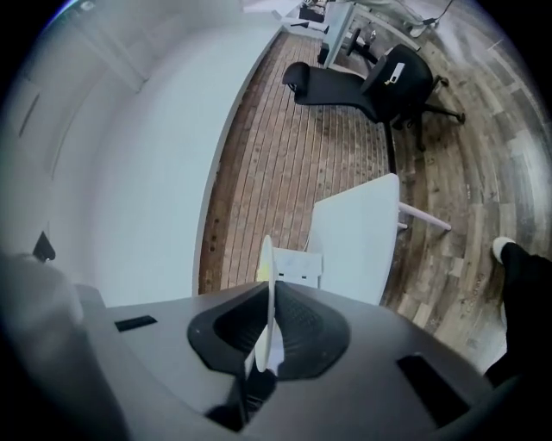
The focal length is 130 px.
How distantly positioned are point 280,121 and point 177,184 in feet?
2.789

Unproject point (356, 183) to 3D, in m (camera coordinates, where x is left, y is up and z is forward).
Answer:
(-0.608, 0.267, 0.876)

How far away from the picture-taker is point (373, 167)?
0.890 meters

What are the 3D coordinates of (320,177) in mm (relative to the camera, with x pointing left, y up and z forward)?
(-309, 289, 859)

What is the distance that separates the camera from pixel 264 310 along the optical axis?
0.097 m

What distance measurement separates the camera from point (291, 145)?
85.2cm

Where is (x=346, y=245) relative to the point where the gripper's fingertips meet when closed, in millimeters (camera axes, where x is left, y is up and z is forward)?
(-254, -41, 315)

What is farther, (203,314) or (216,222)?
(216,222)

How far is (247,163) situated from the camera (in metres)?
0.834

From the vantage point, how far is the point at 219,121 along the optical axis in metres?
0.693

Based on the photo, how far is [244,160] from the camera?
2.733 ft

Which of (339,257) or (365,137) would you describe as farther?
(365,137)

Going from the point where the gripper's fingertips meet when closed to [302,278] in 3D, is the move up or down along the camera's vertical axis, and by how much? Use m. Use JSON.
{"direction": "down", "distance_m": 0.210}

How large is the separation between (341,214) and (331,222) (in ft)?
0.253

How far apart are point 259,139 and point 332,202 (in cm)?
67.4

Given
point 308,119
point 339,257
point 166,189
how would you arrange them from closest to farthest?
point 339,257
point 166,189
point 308,119

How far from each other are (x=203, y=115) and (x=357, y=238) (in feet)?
3.664

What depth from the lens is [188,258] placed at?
677mm

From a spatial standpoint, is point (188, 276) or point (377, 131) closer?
point (188, 276)

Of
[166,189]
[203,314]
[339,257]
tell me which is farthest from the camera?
[166,189]

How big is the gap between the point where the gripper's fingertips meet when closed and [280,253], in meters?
0.456

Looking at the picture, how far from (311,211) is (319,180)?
0.741ft

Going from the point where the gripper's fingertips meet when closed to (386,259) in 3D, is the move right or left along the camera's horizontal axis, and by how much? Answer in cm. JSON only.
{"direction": "right", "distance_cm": 26.4}

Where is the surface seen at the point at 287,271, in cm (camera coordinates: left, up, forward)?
(-5.1, -22.7, 53.9)

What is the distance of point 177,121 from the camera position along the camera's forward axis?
0.673 meters

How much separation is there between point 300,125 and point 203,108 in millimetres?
727

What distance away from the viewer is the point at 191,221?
67.9 centimetres
